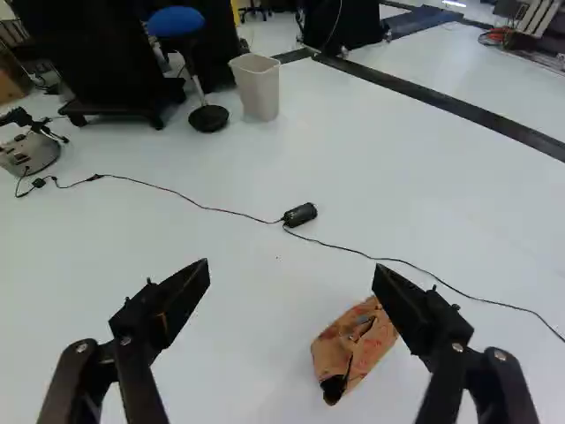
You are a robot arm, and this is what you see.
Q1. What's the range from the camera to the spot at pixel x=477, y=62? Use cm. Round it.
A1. 239

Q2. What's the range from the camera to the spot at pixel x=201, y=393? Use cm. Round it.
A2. 75

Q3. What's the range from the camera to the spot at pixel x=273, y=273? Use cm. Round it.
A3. 101

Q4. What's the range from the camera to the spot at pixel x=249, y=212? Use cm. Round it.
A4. 122

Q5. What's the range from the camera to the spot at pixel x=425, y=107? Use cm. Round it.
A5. 181

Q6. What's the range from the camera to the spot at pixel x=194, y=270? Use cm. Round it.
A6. 16

